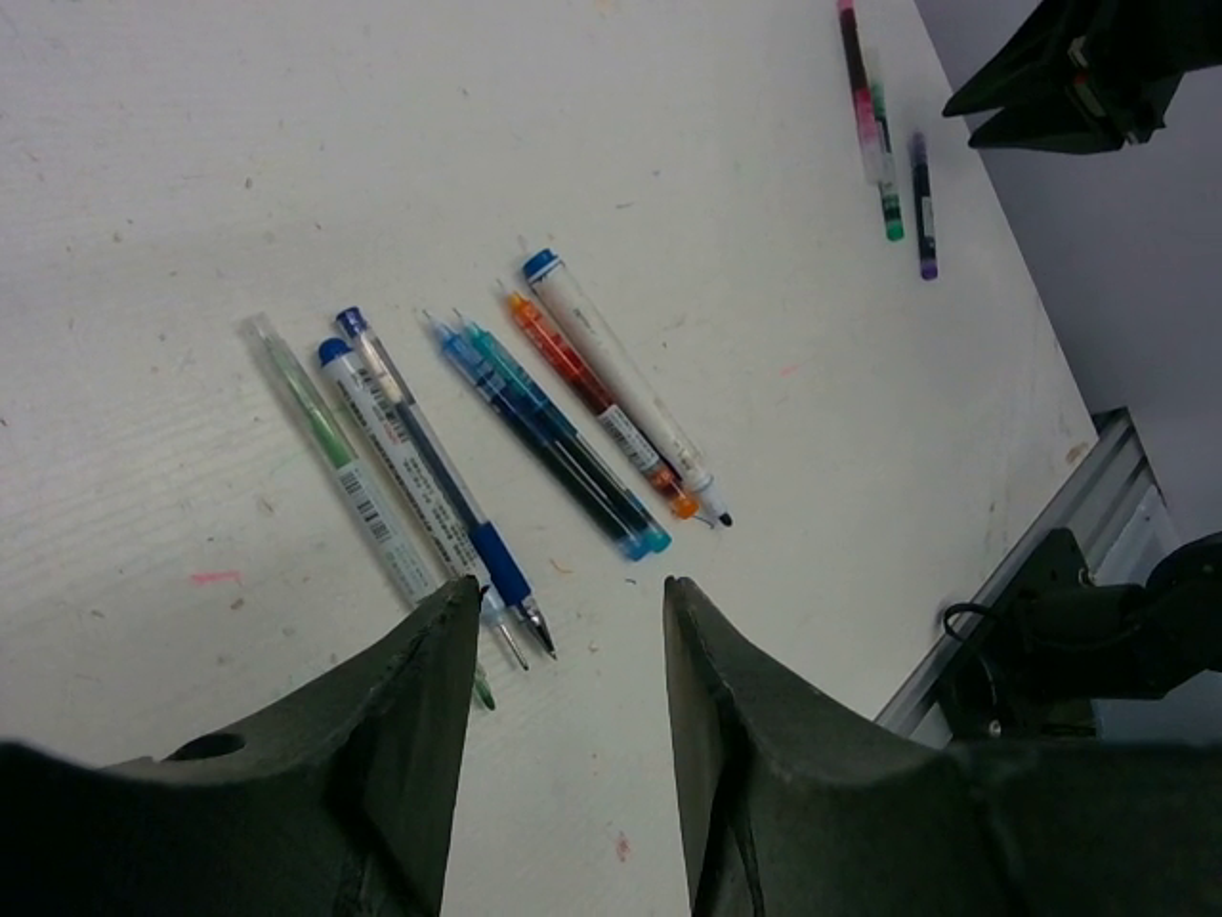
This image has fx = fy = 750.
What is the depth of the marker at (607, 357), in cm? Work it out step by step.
Physical size ~ 13.8 cm
Endpoints: (533, 256), (729, 524)
Size in the image = sqrt((729 - 533)**2 + (524 - 256)**2) = 332 px
Distance = focal length * physical size / size in the image = 750 * 13.8 / 332 = 31.2 cm
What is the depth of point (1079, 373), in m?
0.643
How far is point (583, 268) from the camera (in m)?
0.313
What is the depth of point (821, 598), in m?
0.358
